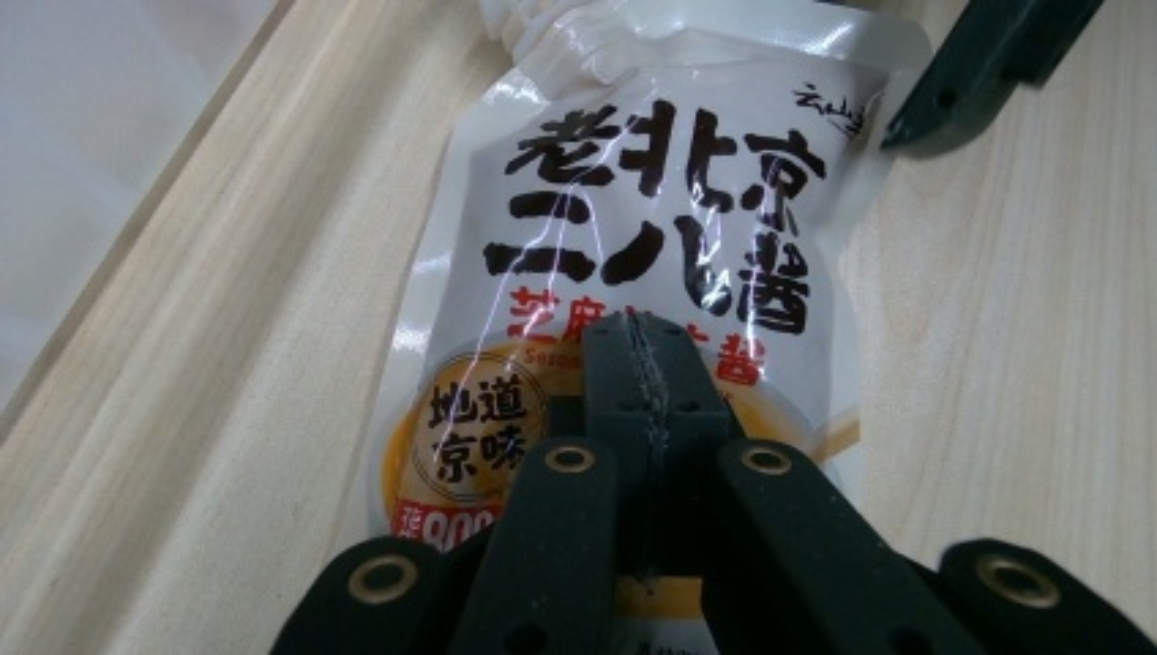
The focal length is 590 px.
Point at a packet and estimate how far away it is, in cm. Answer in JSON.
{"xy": [664, 167], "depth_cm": 10.2}
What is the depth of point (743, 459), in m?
0.067
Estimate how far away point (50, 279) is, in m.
0.093
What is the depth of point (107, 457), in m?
0.100
